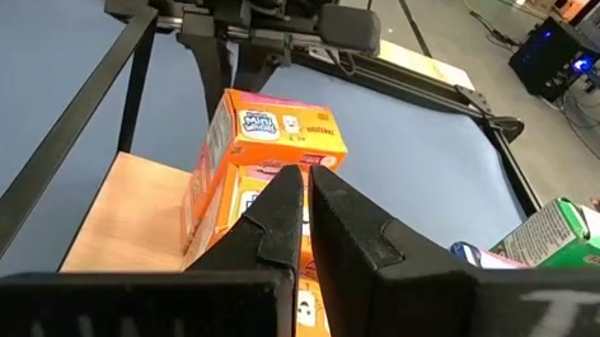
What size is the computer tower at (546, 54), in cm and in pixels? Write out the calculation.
Real size ~ 50.6 cm
Opposite edges: (528, 35), (572, 81)
Size in pixels = sqrt((572 - 528)**2 + (81 - 35)**2) = 64 px
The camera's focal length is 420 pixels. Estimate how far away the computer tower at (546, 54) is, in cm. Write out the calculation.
Depth = focal length * real size / size in pixels = 420 * 50.6 / 64 = 332.1 cm
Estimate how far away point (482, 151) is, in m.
0.639
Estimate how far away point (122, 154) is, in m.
0.334
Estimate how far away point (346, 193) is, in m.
0.087
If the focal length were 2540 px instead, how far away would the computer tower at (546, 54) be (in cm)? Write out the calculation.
Depth = focal length * real size / size in pixels = 2540 * 50.6 / 64 = 2008.2 cm
